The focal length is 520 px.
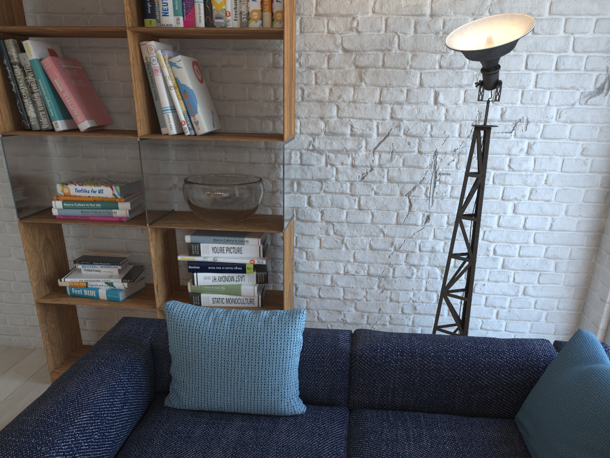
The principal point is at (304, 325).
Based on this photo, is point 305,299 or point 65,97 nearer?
point 65,97

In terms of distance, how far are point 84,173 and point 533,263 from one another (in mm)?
2473

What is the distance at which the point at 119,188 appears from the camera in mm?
2493

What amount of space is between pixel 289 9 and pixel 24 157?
1454 millimetres

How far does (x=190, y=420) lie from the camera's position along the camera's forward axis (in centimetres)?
190

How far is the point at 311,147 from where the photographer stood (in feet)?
8.70

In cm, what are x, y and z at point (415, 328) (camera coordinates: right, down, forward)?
(64, 2, 300)

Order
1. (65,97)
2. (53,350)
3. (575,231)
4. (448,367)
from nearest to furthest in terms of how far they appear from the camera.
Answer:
(448,367) → (65,97) → (575,231) → (53,350)

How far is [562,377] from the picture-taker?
5.54ft

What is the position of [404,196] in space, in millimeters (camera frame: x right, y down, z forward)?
(516, -673, 2704)

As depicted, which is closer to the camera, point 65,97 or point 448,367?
point 448,367

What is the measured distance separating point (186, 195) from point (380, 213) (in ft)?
3.30

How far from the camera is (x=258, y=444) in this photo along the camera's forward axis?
1.78m

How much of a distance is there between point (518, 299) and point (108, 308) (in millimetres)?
2388

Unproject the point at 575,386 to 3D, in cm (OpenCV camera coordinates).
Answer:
(83, 19, 160)

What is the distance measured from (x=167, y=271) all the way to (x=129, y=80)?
0.96m

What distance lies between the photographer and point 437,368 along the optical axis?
1.95m

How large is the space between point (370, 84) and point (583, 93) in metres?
0.99

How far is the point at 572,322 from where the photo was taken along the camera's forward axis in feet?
9.45

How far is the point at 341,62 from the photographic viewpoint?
2.48 metres

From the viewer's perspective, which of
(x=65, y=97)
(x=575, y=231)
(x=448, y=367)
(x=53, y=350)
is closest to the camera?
(x=448, y=367)

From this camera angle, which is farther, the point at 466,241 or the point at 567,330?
the point at 567,330

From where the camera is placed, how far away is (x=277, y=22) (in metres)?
2.16
